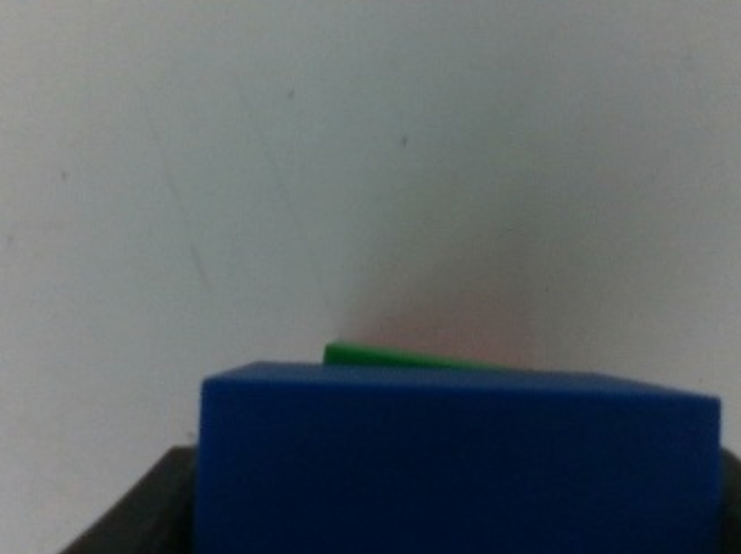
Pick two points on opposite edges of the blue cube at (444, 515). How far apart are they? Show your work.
True span ~ 5.3 cm
Edge pixels: (194, 515), (717, 515)
Span in pixels = 717 - 194 = 523 px
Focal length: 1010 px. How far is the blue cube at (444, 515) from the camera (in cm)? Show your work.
Distance from the camera = focal length * true span / span in pixels = 1010 * 5.3 / 523 = 10.2 cm
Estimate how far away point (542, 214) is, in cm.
25.7
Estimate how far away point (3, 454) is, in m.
0.247
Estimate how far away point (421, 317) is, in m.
0.254
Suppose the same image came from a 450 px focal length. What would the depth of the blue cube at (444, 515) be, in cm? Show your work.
Distance from the camera = focal length * true span / span in pixels = 450 * 5.3 / 523 = 4.6 cm
